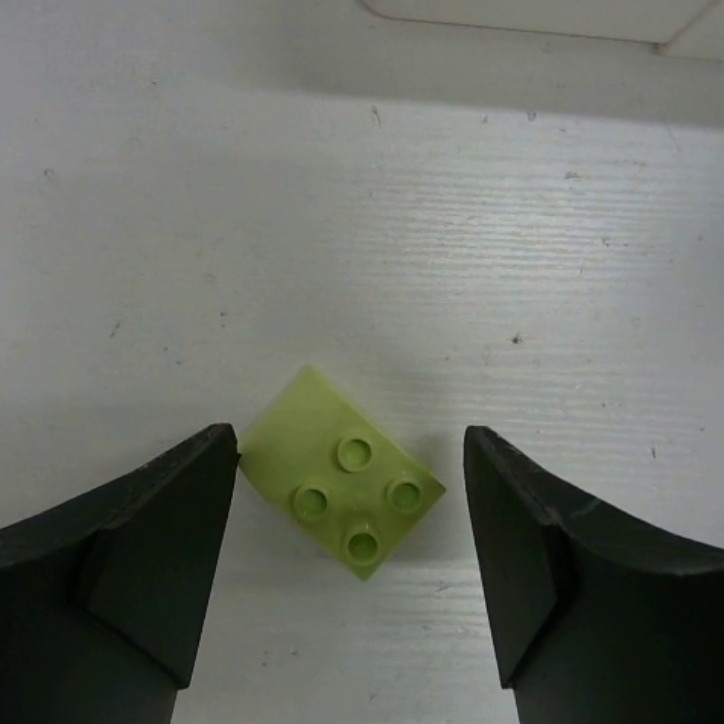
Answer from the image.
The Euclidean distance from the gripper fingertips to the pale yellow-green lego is 0.013 m.
